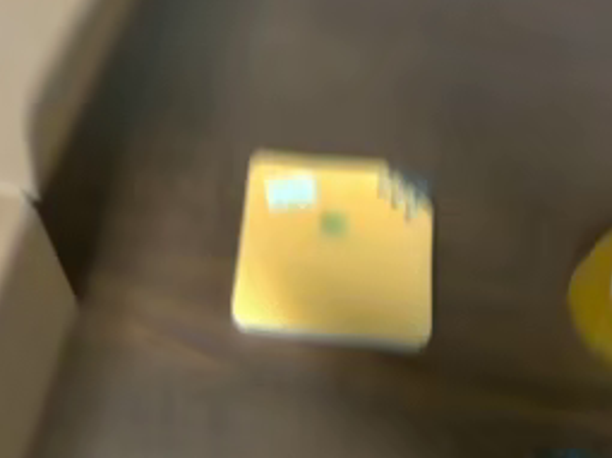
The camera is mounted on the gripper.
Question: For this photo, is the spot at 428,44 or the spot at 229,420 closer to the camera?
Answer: That's the spot at 229,420.

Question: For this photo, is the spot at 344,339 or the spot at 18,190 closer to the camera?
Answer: That's the spot at 18,190.

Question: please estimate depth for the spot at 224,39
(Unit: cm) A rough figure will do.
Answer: Around 40 cm.

